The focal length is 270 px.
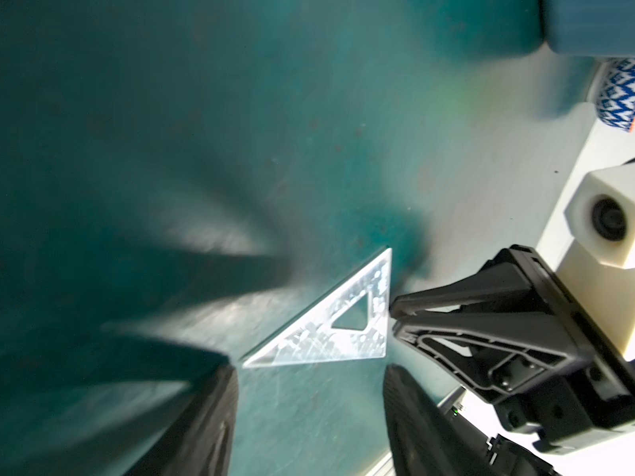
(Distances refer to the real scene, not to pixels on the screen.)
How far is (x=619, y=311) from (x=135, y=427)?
0.20 m

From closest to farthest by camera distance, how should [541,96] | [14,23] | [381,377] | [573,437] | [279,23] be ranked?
[14,23], [279,23], [573,437], [381,377], [541,96]

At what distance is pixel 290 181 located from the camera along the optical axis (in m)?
0.08

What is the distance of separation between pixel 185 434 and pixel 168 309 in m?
0.03

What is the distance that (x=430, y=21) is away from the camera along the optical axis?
0.10 metres

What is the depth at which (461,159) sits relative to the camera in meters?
0.16

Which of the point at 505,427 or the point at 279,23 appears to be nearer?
the point at 279,23

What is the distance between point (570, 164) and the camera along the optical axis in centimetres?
48.3

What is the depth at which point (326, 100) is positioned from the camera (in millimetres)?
81

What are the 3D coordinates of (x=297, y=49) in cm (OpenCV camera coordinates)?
(-0.6, -4.7, 6.9)

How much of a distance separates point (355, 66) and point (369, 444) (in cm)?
26.6

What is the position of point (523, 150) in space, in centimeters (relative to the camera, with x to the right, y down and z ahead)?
(19.0, -7.7, 24.9)

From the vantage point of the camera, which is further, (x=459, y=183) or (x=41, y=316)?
(x=459, y=183)

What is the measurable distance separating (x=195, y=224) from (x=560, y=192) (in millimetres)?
666

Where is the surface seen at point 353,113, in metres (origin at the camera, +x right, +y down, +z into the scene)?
(0.012, -0.040, 0.090)

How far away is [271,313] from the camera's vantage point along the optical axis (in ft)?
0.32

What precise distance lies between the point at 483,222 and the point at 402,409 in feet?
0.70

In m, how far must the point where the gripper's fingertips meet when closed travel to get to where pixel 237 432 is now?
0.04

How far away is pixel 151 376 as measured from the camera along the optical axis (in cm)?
7.4

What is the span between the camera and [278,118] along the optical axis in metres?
0.07

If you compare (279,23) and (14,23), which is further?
(279,23)

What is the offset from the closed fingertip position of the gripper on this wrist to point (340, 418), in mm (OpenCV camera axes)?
(17, 60, 77)

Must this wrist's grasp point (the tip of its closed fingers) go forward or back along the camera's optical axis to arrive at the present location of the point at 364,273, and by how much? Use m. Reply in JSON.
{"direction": "forward", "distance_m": 0.036}

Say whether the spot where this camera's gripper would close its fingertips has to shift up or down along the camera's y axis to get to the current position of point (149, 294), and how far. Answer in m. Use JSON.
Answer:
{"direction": "up", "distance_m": 0.035}

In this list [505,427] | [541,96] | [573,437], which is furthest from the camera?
[541,96]

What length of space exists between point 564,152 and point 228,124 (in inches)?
20.74

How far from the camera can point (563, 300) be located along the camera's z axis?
150 mm
